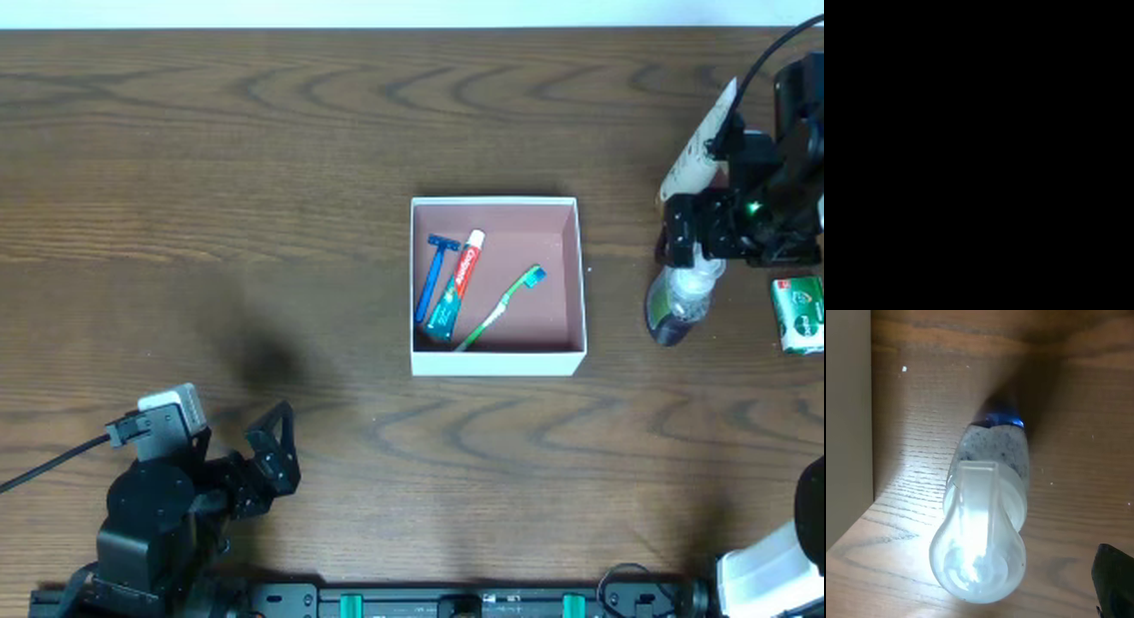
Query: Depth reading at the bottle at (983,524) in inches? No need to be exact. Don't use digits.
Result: four inches
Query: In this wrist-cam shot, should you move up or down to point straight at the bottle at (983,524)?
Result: up
